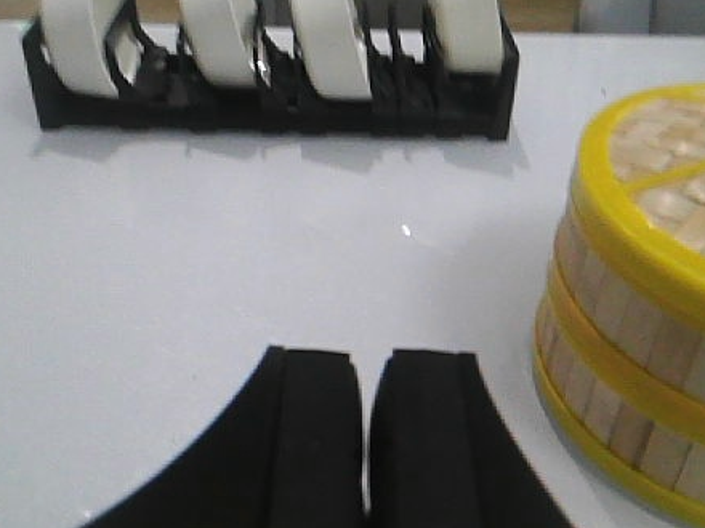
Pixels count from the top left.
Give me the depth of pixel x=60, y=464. 41.1 cm
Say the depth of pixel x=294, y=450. 9.1 cm
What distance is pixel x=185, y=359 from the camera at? 47.1 cm
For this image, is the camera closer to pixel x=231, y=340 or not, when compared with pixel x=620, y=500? No
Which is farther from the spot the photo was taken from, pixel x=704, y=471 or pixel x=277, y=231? Pixel x=277, y=231
